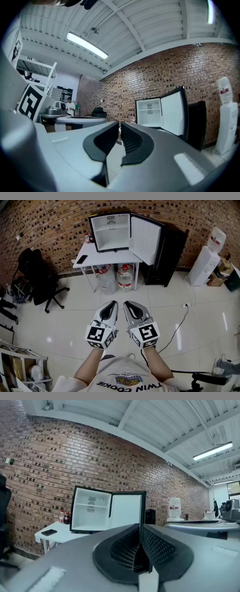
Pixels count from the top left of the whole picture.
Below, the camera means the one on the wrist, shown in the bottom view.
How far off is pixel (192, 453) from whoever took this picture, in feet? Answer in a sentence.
Seen from the camera, pixel (192, 453) lies at a depth of 5.6 feet.
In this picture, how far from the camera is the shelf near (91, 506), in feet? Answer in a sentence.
Looking through the camera, the shelf near (91, 506) is about 3.4 feet away.
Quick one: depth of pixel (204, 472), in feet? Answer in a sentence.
Seen from the camera, pixel (204, 472) lies at a depth of 8.0 feet.
